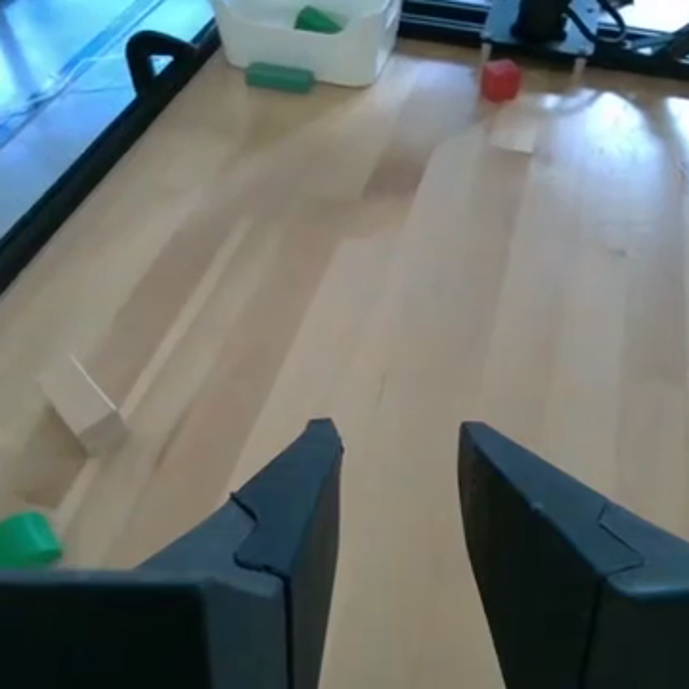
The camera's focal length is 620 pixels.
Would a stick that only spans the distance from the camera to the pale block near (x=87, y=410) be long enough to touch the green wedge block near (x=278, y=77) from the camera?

No

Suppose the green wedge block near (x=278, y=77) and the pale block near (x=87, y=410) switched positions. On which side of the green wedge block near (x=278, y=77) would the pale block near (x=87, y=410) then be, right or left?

Right

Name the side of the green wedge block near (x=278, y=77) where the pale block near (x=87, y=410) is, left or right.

Left

